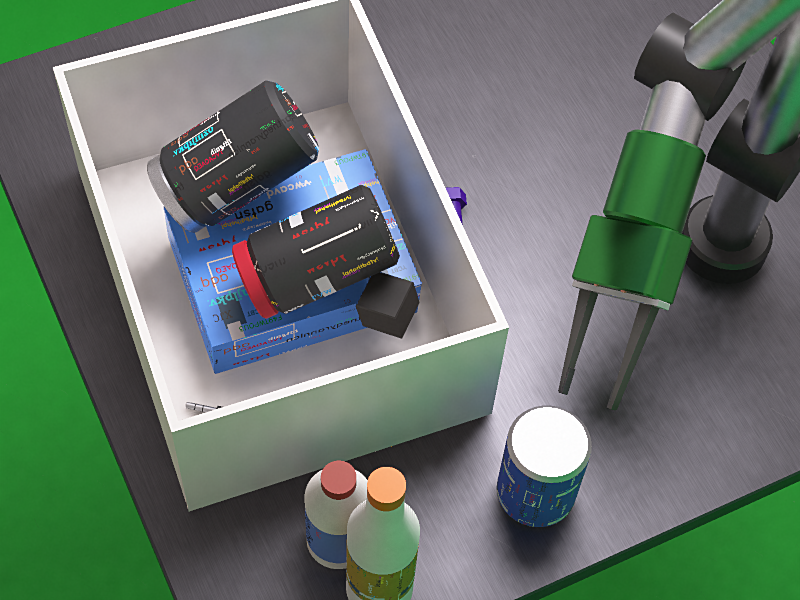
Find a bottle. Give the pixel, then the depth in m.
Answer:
(382, 541), 1.238 m

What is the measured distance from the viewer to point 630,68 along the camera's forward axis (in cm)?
169.8

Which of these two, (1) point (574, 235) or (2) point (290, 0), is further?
(2) point (290, 0)

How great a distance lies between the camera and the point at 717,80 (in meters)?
1.339

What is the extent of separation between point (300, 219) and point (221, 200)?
0.082m

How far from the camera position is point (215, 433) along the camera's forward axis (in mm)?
1305

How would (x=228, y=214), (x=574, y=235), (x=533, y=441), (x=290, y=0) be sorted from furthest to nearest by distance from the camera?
1. (x=290, y=0)
2. (x=574, y=235)
3. (x=228, y=214)
4. (x=533, y=441)

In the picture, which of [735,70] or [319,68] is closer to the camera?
[735,70]

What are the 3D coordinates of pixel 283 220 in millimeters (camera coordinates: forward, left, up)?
(1407, 106, 72)

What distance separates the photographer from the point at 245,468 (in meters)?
1.386

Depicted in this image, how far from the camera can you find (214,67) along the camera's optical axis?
1.530m

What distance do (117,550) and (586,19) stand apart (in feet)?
3.791

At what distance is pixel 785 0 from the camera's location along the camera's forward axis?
1.261 m

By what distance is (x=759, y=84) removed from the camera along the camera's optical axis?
4.482 ft

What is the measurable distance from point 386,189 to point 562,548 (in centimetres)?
42.1

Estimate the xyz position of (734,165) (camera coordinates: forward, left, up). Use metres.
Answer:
(1.422, -0.306, 0.123)

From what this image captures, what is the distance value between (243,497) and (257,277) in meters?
0.207

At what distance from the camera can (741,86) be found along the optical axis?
66.56 inches
